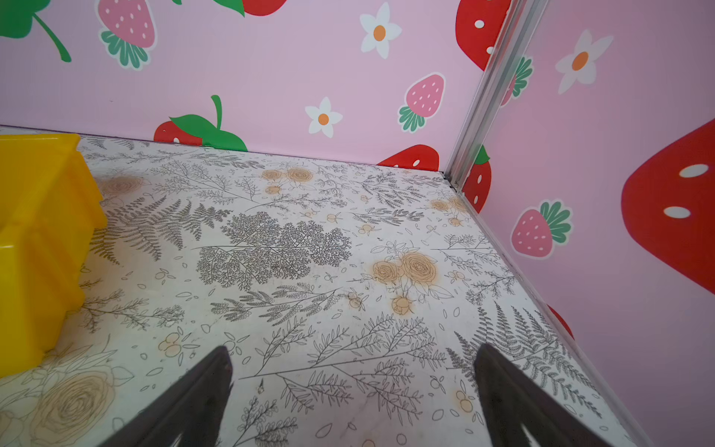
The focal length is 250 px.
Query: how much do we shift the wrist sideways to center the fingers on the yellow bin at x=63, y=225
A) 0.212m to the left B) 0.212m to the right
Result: A
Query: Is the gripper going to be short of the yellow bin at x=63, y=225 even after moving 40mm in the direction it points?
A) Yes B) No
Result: A
